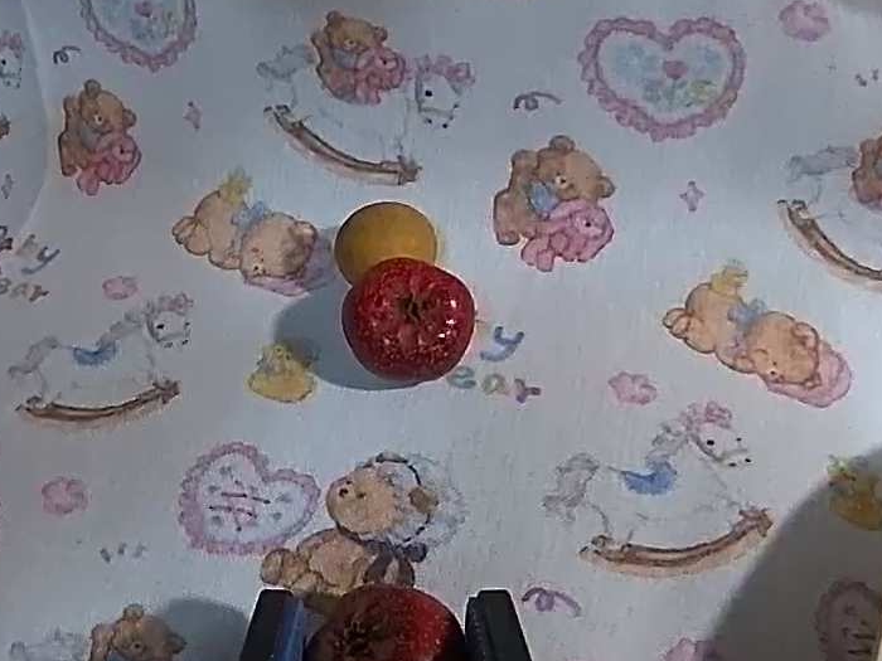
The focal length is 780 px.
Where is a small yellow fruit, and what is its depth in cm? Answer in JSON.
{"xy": [381, 232], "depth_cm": 17.3}
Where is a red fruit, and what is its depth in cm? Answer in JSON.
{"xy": [387, 657], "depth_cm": 10.7}
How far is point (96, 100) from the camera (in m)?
0.200
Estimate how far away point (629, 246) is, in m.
0.181
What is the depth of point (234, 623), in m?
0.138
